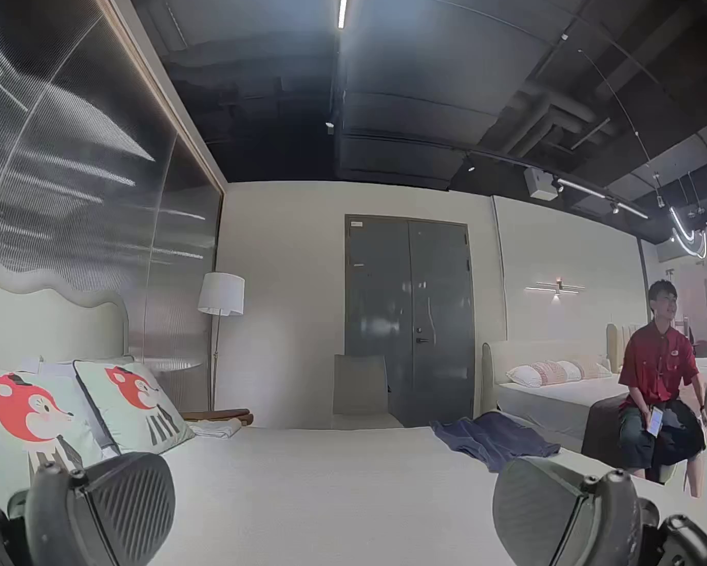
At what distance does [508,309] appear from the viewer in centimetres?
311.2

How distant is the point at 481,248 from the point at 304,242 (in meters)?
2.04

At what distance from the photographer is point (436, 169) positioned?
9.848 ft

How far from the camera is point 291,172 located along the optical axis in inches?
127.06

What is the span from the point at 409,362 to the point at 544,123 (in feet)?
10.85

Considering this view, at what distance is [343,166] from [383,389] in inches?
91.28

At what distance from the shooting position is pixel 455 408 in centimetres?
284.5

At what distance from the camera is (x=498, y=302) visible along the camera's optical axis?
3147 millimetres

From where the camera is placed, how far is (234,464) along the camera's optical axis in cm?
74.1

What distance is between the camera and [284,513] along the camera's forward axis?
0.50 m

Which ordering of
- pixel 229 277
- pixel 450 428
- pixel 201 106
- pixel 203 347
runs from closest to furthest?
pixel 450 428, pixel 229 277, pixel 203 347, pixel 201 106

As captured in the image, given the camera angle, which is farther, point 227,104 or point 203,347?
point 227,104

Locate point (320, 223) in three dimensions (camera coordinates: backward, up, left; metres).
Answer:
(-3.112, 0.644, 0.352)

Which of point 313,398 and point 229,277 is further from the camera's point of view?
point 313,398

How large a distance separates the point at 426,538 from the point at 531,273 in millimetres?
3589

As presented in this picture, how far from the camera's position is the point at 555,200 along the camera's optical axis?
3637 millimetres

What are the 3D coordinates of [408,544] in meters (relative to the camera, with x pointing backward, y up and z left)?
(-0.391, -0.480, -0.114)

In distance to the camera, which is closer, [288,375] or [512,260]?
[288,375]

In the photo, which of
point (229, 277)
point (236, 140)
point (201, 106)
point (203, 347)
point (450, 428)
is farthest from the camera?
point (236, 140)

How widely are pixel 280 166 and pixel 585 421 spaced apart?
3.77 m

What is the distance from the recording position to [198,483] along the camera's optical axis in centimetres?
58.1

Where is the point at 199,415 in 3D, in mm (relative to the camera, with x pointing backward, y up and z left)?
(-1529, -813, 966)

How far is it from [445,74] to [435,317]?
7.513 feet
